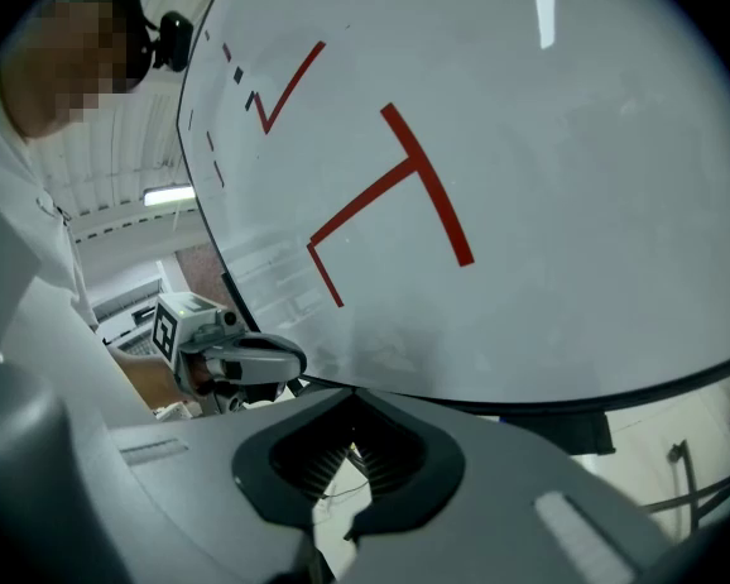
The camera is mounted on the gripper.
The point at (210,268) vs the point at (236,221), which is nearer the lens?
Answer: the point at (236,221)
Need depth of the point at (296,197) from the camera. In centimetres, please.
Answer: 18.4 centimetres
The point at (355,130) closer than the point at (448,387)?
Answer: yep
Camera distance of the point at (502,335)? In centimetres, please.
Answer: 12.5 centimetres
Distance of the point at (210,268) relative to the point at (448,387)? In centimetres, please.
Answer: 509.7 centimetres
